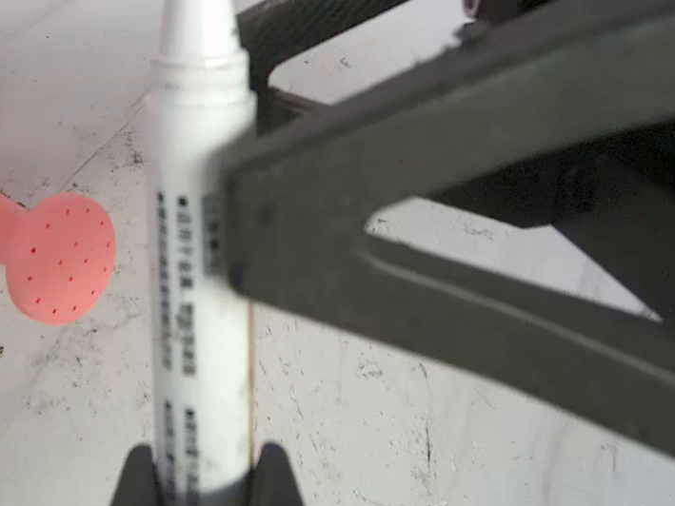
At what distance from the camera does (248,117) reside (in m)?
0.073

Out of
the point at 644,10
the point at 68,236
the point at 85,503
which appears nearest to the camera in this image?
the point at 644,10

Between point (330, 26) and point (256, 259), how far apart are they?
2.03 inches

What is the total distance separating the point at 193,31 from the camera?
0.068 metres

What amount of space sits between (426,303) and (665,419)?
0.028 m

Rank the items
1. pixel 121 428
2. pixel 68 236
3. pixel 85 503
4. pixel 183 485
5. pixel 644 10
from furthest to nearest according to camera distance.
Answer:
pixel 121 428 → pixel 85 503 → pixel 68 236 → pixel 183 485 → pixel 644 10

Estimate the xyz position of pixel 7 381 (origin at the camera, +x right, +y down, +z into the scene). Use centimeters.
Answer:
(-15.4, 5.6, 29.1)

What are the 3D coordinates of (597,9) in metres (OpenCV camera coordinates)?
(0.025, -0.023, 0.067)

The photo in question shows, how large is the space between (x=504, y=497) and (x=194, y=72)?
0.364m

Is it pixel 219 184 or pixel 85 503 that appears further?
pixel 85 503

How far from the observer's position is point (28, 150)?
34.9 cm

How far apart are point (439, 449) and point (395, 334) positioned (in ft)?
1.064

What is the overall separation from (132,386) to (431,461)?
0.537ft

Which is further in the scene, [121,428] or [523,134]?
[121,428]

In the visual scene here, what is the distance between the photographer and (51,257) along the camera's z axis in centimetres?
20.4

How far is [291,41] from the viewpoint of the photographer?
10.6 centimetres

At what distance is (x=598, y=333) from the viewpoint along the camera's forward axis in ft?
0.267

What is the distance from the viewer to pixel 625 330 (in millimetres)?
85

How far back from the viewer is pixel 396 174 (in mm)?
69

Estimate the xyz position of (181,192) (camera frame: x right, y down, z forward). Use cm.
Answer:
(-1.8, -0.6, 7.2)

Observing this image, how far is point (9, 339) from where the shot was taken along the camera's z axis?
11.83 inches

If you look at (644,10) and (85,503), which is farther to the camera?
(85,503)

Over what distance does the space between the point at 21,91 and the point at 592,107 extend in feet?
1.244
